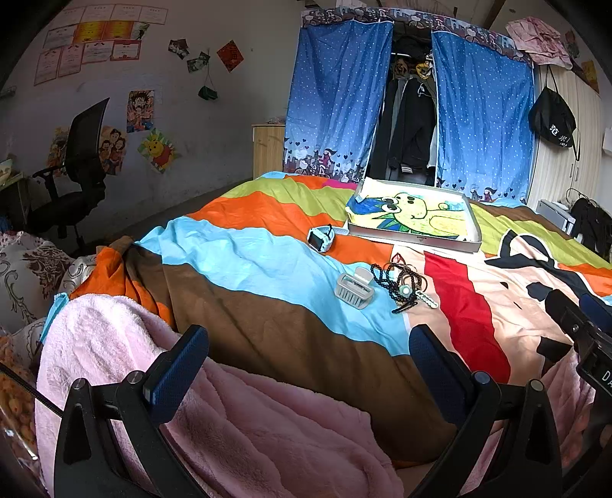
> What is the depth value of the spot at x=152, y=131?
Maybe 145.0 centimeters.
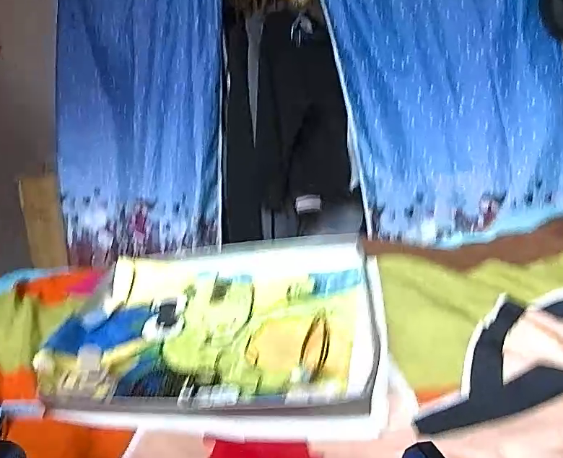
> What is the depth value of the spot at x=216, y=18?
Maybe 120.5 centimeters.
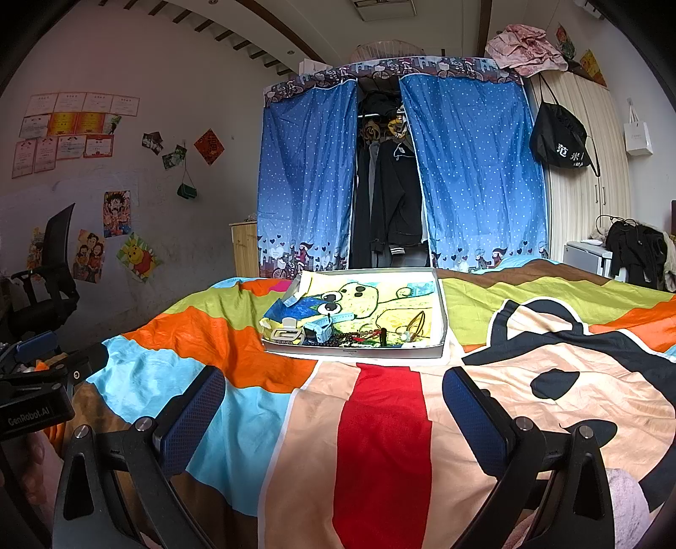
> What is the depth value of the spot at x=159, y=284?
Maybe 191.6 centimeters.
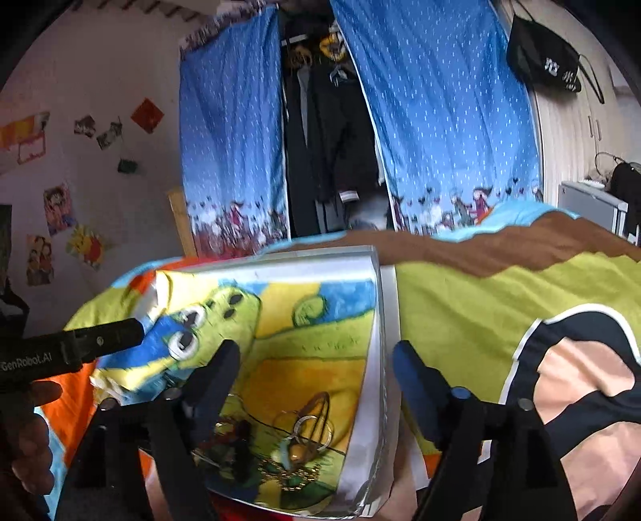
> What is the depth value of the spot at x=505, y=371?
Maybe 15.6 centimeters.
